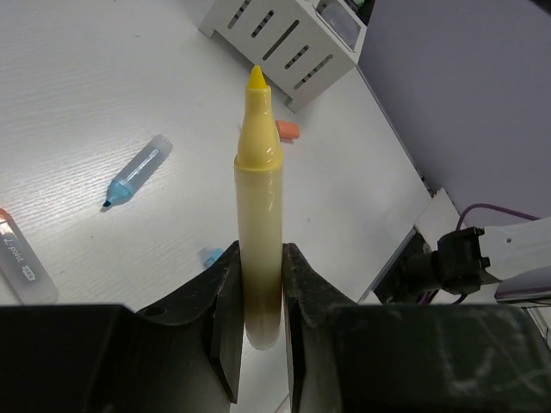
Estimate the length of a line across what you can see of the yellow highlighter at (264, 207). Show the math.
Physical span ≈ 1.3 cm
Edges: (237, 207), (281, 207)
Span in the image = 281 - 237 = 44 px
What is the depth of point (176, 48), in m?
0.43
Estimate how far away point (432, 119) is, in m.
0.73
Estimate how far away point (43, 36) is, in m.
0.34
